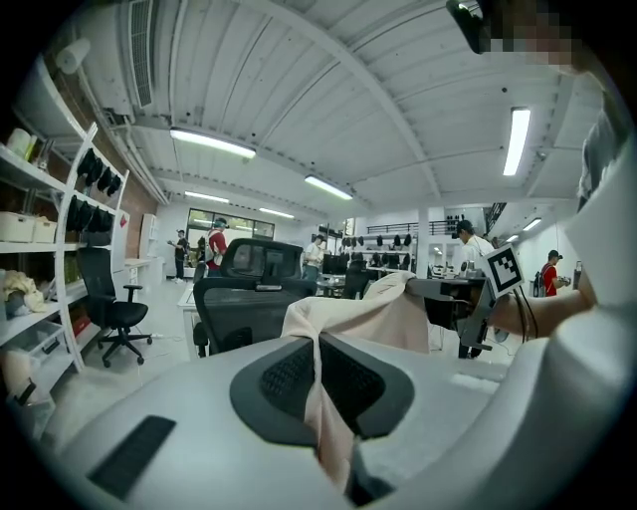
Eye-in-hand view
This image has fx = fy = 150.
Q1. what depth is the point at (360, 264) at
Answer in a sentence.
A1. It's roughly 2.35m from the lens.

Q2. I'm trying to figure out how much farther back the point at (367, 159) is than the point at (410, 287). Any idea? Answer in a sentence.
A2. My estimate is 2.13m.

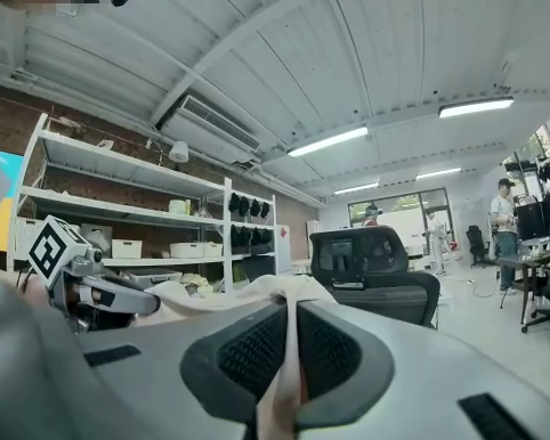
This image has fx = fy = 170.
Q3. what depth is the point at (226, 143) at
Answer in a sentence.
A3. It's roughly 2.38m from the lens.

